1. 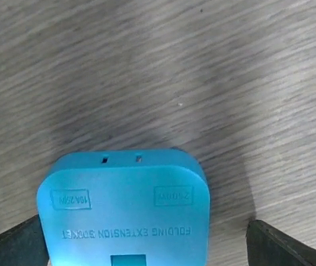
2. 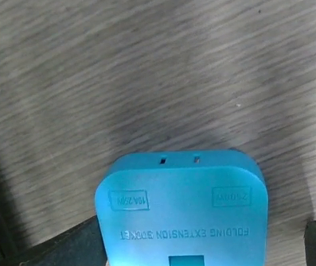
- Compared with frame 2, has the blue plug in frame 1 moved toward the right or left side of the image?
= left
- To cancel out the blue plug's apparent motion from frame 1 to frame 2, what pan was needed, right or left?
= right
